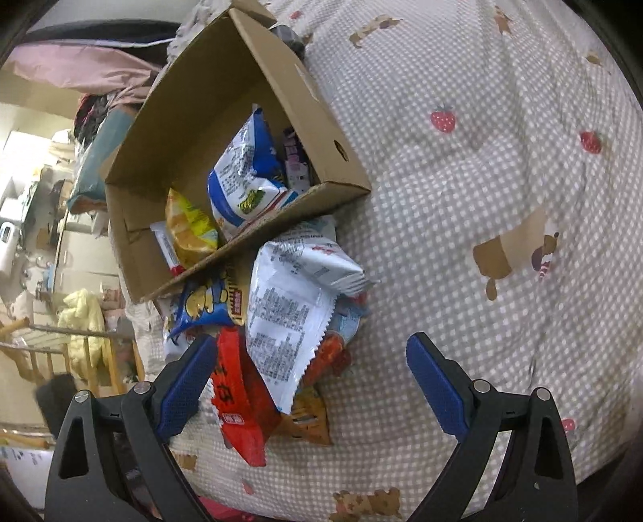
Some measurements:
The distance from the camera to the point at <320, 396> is 0.182 m.
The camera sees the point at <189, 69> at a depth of 0.153 m.
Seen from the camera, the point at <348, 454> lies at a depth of 0.157 m.
